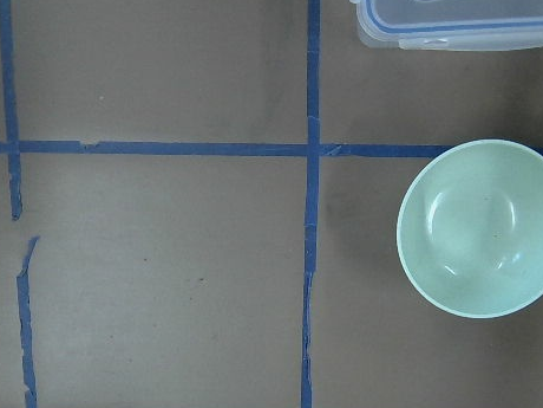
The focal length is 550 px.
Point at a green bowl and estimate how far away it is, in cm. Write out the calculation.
Pixel: (485, 218)
Opposite edges: (485, 140), (485, 317)
Size in the image = 317 − 140 = 177 px
Actual size ≈ 13.4 cm
Distance from the camera = focal length × actual size ÷ size in the image = 550 × 13.4 ÷ 177 = 41.6 cm
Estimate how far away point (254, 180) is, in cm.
45.6
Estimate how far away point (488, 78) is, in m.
0.445
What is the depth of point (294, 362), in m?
0.486
